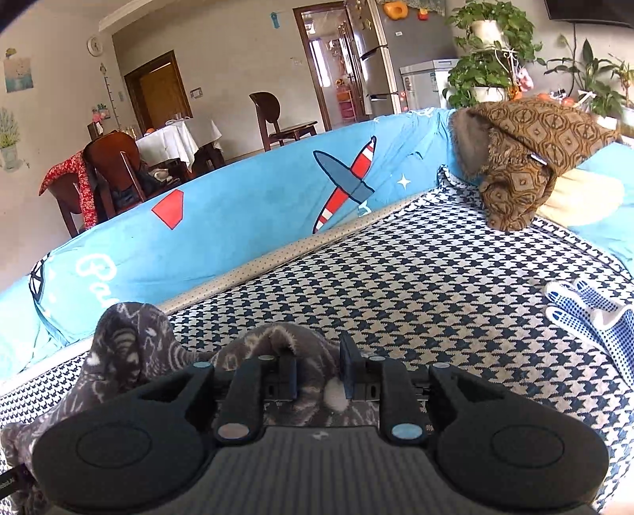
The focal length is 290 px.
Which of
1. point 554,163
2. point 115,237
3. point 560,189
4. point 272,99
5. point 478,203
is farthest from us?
point 272,99

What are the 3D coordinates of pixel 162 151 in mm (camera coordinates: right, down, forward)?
(-1002, -788, 1581)

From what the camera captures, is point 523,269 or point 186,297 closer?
point 523,269

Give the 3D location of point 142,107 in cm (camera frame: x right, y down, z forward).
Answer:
(-247.8, -235.1, 311.7)

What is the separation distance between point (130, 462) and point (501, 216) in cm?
49.0

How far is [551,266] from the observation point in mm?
302

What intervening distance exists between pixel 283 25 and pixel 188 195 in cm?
399.6

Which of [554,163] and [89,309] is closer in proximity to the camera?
[554,163]

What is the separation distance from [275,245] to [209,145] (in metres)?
2.189

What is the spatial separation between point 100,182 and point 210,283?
52.75 inches

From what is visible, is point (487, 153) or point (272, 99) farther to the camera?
point (272, 99)

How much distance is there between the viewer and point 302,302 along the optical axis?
38.4cm

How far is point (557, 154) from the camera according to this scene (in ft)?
0.899

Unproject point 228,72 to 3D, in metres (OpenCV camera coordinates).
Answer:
(-1.213, -2.698, 3.129)

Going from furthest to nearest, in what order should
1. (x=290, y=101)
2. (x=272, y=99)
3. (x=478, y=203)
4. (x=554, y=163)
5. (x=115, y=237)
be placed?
(x=290, y=101) > (x=272, y=99) > (x=478, y=203) > (x=115, y=237) > (x=554, y=163)

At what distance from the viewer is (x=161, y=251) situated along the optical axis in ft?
1.442

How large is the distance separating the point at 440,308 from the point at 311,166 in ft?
1.051

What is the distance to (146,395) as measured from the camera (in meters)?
0.067

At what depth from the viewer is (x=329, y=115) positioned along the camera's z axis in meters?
3.762

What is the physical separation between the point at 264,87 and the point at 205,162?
6.124ft

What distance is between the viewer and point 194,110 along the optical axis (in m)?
3.338

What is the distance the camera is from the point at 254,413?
0.063m

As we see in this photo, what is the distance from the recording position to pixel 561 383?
18.8cm
